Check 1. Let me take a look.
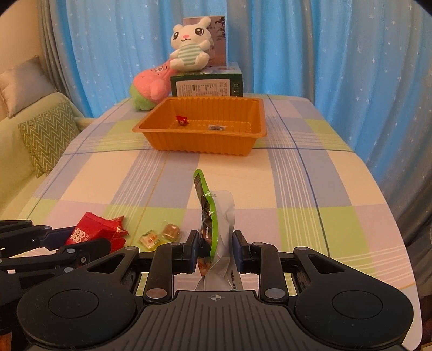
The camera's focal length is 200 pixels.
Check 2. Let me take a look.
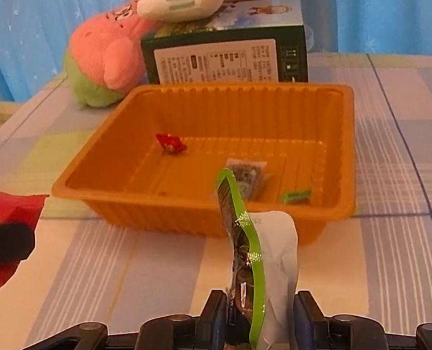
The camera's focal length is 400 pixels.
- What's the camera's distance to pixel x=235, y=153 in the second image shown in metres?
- 0.466 m
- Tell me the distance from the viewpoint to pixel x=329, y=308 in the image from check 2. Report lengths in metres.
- 0.296 m
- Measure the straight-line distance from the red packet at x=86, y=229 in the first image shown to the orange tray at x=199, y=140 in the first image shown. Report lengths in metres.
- 0.280 m
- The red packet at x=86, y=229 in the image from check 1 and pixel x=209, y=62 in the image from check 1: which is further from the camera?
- pixel x=209, y=62 in the image from check 1
